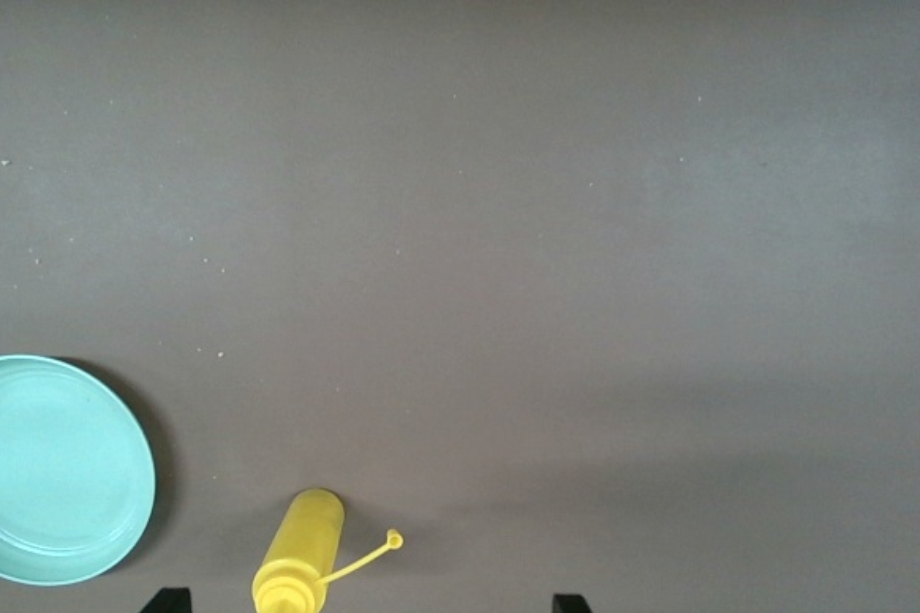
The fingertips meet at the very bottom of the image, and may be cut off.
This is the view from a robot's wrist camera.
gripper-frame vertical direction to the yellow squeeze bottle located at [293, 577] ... down
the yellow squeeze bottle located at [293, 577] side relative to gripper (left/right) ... left
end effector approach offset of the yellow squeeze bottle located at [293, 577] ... 21 centimetres
